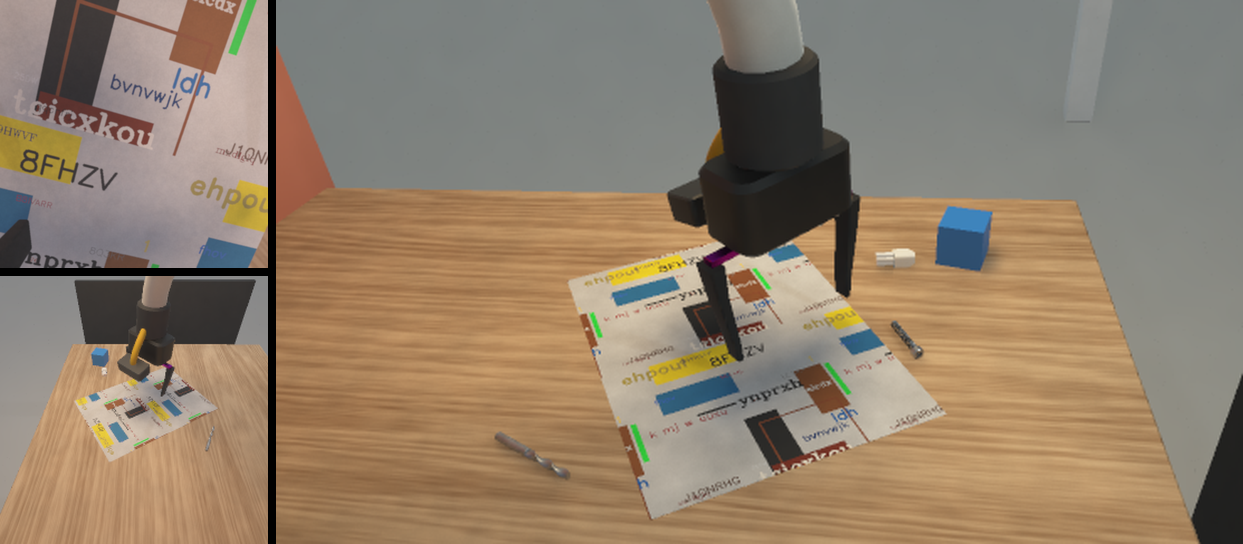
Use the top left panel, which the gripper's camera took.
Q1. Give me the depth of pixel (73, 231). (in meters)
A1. 0.113 metres

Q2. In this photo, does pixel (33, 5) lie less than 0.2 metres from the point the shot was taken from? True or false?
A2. true

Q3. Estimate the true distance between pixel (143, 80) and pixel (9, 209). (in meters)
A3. 0.089 metres

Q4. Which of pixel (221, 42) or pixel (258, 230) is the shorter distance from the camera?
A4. pixel (221, 42)

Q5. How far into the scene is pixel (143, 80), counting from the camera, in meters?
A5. 0.099 metres

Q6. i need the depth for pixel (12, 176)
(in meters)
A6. 0.105 metres

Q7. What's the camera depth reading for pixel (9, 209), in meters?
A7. 0.108 metres

